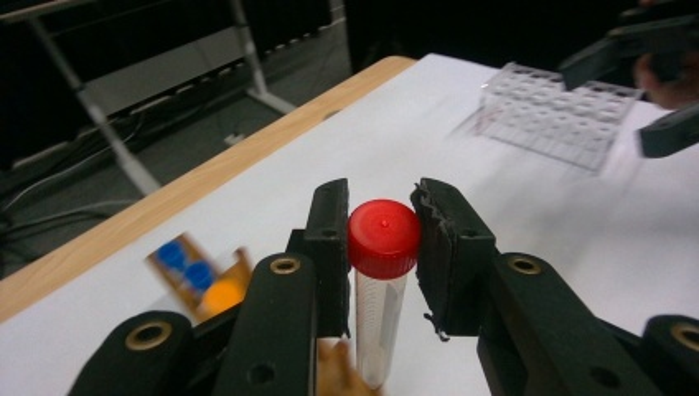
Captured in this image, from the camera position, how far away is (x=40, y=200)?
1.537 meters

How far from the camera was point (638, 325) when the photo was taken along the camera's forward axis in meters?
0.284

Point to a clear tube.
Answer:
[379, 314]

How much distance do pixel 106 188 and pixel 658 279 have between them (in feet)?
5.939

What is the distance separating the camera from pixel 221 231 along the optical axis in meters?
0.413

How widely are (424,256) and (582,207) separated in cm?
36.8

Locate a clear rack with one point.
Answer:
(558, 116)

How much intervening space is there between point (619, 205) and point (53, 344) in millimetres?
578

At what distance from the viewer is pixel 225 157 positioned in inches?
21.82

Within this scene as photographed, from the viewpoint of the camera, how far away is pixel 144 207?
1.605ft

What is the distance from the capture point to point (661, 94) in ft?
0.833

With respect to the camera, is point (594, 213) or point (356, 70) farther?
point (356, 70)

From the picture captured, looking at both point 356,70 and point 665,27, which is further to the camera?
point 356,70

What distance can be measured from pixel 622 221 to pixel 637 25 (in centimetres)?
19.2

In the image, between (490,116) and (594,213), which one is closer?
(594,213)

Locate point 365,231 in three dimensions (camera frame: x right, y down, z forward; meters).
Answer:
(0.004, 0.008, 0.092)

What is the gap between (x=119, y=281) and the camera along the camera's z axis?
377 mm

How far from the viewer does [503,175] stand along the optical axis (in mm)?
429

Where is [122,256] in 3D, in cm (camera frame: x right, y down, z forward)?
(-25.6, 6.5, 40.2)
